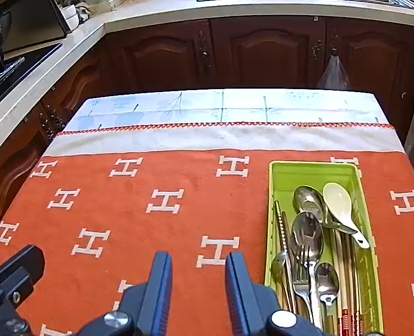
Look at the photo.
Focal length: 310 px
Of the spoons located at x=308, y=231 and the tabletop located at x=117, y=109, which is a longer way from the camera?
The tabletop sits farther back.

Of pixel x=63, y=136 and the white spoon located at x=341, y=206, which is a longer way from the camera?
Pixel x=63, y=136 sits farther back.

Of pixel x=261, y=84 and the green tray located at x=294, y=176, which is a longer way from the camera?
Pixel x=261, y=84 sits farther back.

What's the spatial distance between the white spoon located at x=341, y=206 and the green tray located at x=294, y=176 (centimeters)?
Estimated: 7.4cm.

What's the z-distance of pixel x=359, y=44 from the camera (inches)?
It's 33.2in away.

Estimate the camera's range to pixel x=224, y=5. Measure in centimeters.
It's about 82.9cm away.

